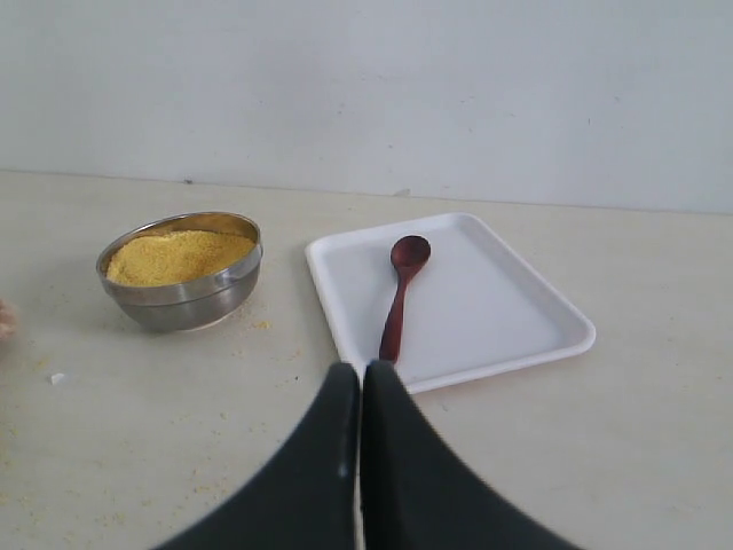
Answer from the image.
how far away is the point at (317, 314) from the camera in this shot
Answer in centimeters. 50.6 centimeters.
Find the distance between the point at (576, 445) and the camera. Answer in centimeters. 35.6 centimeters.
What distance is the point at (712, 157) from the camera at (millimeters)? 577 millimeters.
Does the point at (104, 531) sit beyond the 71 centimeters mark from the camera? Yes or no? No.
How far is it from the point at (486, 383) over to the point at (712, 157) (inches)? 14.4 inches.
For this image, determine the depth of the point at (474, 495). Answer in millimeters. 71 millimeters.
